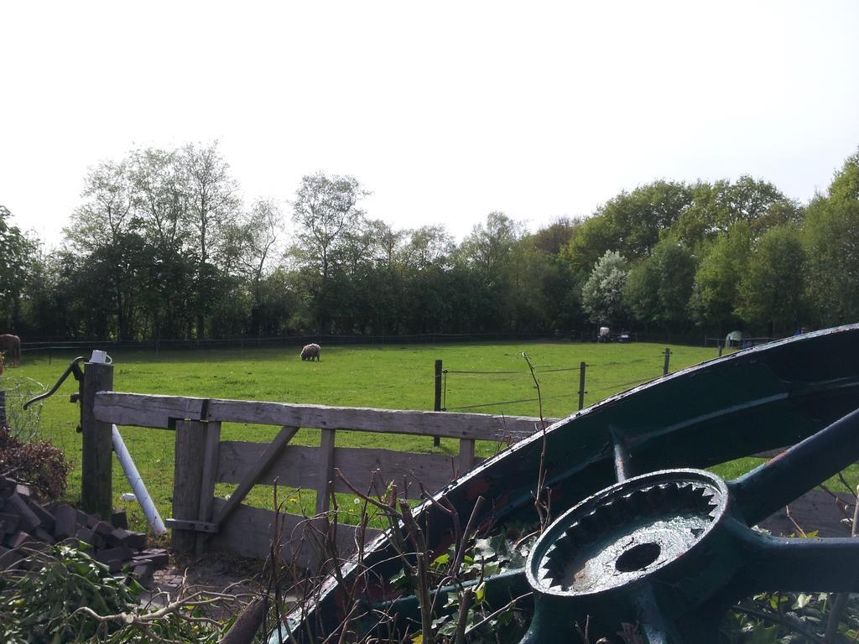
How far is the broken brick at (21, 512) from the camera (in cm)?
550.4
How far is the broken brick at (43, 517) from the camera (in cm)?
568.0
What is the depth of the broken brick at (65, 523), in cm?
563.7
